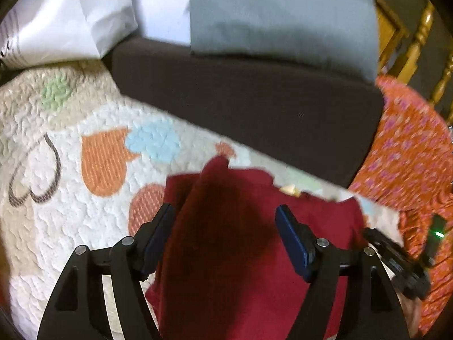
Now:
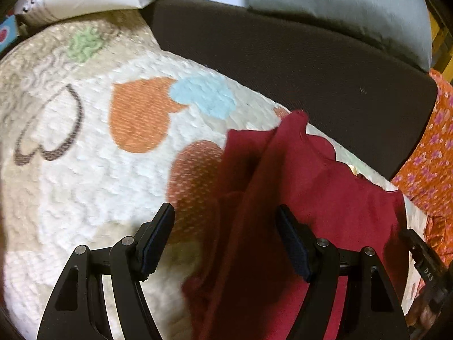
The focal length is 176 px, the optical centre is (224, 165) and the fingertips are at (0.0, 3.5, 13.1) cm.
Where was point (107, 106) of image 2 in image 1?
[78, 158]
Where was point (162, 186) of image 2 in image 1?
[124, 221]
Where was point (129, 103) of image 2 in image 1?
[95, 154]
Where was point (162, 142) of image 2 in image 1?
[122, 187]
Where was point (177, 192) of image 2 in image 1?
[136, 224]
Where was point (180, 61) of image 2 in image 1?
[135, 108]
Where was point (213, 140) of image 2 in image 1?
[160, 182]
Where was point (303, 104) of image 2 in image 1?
[247, 134]
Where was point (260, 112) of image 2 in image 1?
[201, 152]
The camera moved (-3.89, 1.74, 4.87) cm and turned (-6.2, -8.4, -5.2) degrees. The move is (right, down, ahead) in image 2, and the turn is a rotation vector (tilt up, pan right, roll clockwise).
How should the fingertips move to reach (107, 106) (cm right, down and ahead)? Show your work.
Match in image 1: (78, 158)
Lens distortion: too large to triangulate
Depth ~ 15.4 cm
Right of the camera ~ -12.9 cm
Down from the camera ~ -6.4 cm
Offset = (right, down, depth) - fingertips = (-12.9, -6.4, 15.4) - (0.0, 3.5, 13.1) = (-12.9, -9.9, 2.3) cm
Between the fingers? no
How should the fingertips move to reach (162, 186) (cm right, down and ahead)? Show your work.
Match in image 1: (124, 221)
Lens distortion: too large to triangulate
Depth ~ 14.3 cm
Right of the camera ~ -5.3 cm
Down from the camera ~ 1.8 cm
Offset = (right, down, depth) - fingertips = (-5.3, 1.8, 14.3) - (0.0, 3.5, 13.1) = (-5.3, -1.7, 1.2) cm
Between the fingers? no
